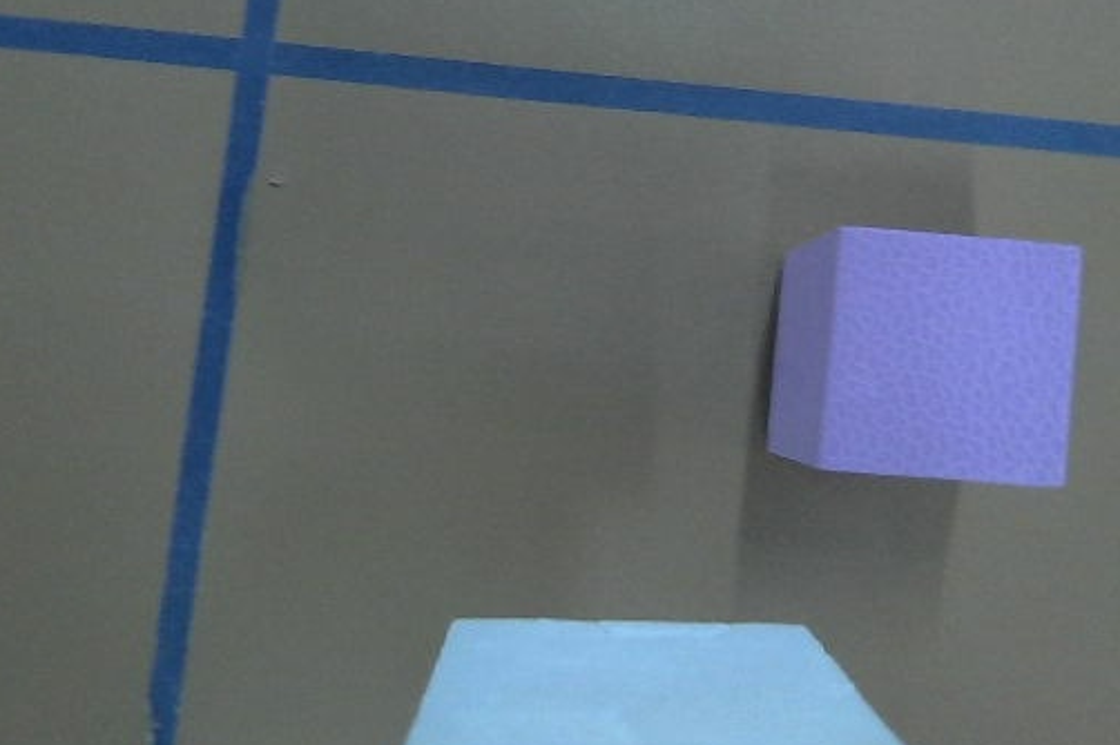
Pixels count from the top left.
relative to the blue block seen at [563, 734], is the purple block seen at [924, 346] down or up in the photo up
To reach where the purple block seen at [924, 346] sits, must the blue block seen at [563, 734] move closer to the camera or farther from the camera? farther
Would a finger opening of 5 cm be wide enough for the purple block seen at [924, 346]? Yes or no? no
Seen from the wrist camera, is moving the purple block seen at [924, 346] toward the blue block seen at [563, 734] a move to the right or to the left? left
